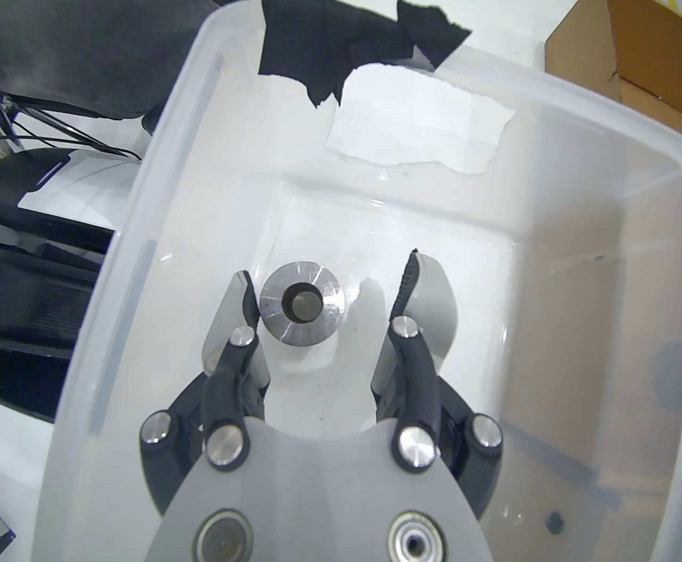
<question>what depth is the bin located at (175, 121) at
Roughly is fine.</question>
<answer>~73 mm.</answer>
<question>What is the distance between the camera and point (318, 151)? Roughly is fine.</question>
<answer>~142 mm.</answer>
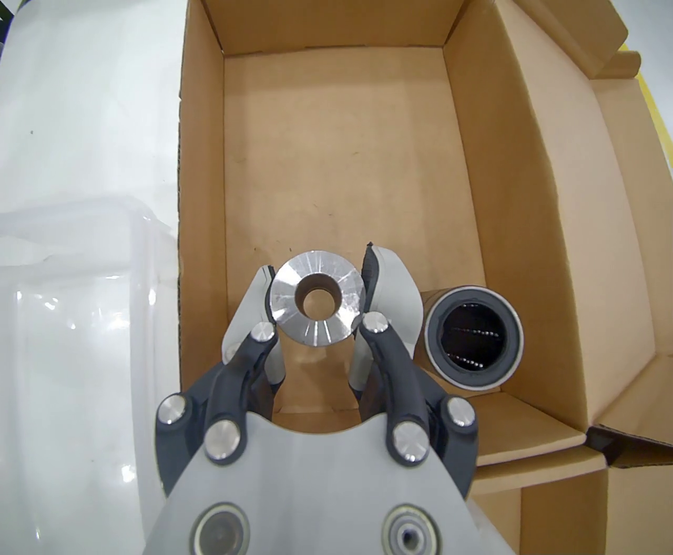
<question>what depth is the bearing located at (475, 336) at
Roughly is fine.</question>
<answer>~134 mm.</answer>
<question>What is the distance between the camera and point (272, 78)? Roughly is fine.</question>
<answer>~213 mm.</answer>
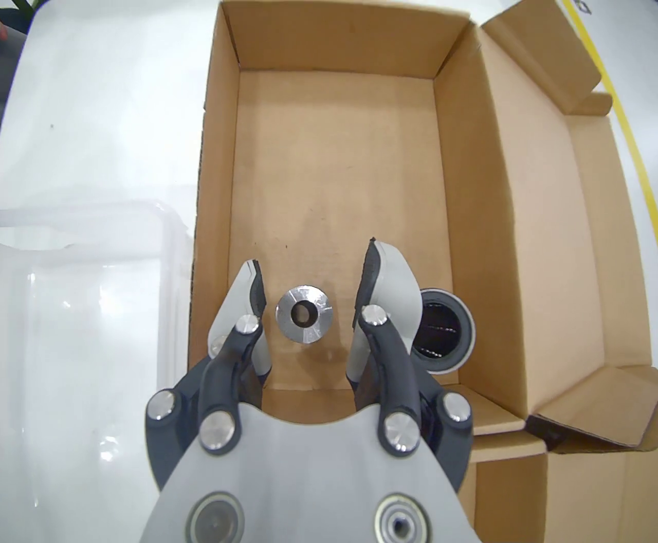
<question>what depth is the black round filter located at (444, 337) at
Roughly is fine.</question>
<answer>~150 mm.</answer>
<question>What is the distance between the camera and the open brown cardboard box located at (335, 153)? Roughly is fine.</question>
<answer>~231 mm.</answer>
